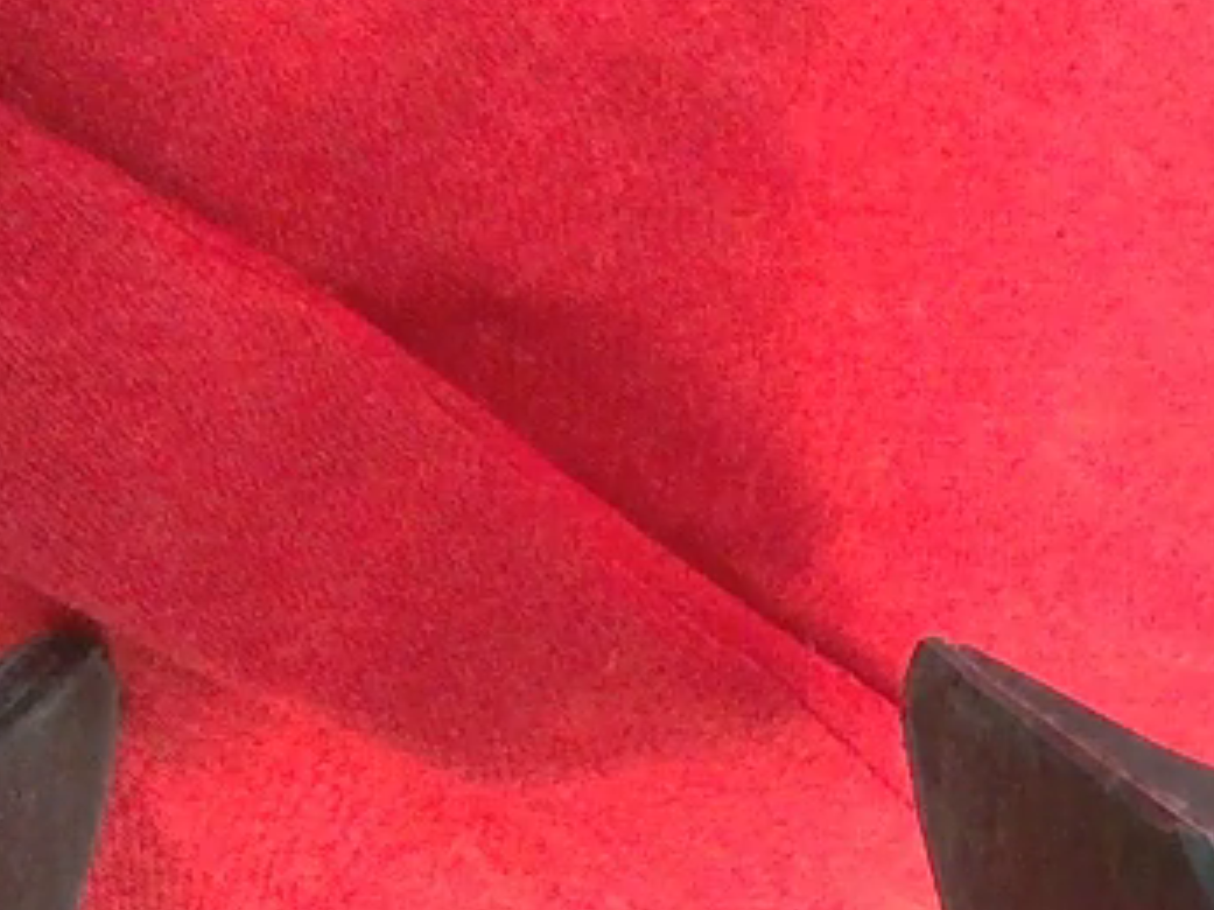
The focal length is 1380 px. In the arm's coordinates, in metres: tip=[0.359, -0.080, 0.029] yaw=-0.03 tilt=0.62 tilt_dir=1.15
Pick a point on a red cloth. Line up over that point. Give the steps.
Red cloth: at (540, 215)
Going straight down, the gripper lands at: (498, 664)
Gap right in the picture: about 0.007 m
Gap up in the picture: about 0.048 m
Picture right, in the arm's axes = (cos(yaw), sin(yaw)) = (cos(-0.03), sin(-0.03)) = (1.000, -0.030)
Picture up, in the arm's axes = (-sin(yaw), cos(yaw)) = (0.030, 1.000)
Move = gap right * picture right + gap up * picture up = 0.007 * (1.000, -0.030) + 0.048 * (0.030, 1.000) = (0.008, 0.048) m
Goal = tip + move = (0.359, -0.080) + (0.008, 0.048) = (0.367, -0.032) m
Distance to move = sqrt(0.008^2 + 0.048^2) = 0.049 m
Lined up already (within 0.02 m)? 0.049 >= 0.02, so no
